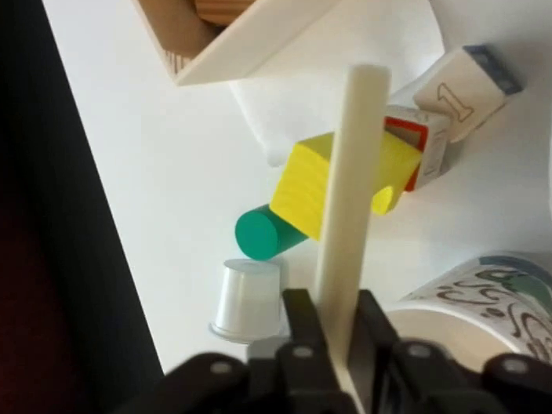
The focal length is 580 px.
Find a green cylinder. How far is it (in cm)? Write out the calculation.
Location: (259, 234)
Opposite edges: (254, 208), (278, 254)
Size in pixels = √((278 - 254)² + (254 - 208)²) = 52 px
Physical size ≈ 2.8 cm
Distance = focal length × physical size / size in pixels = 580 × 2.8 / 52 = 31.2 cm
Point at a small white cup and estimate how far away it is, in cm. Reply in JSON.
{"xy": [248, 299], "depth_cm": 37.7}
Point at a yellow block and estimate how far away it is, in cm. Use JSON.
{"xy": [298, 186], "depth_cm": 21.8}
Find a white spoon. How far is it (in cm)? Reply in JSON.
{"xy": [352, 179], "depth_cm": 15.2}
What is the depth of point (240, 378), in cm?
11.8
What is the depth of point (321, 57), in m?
0.33
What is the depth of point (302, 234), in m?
0.33
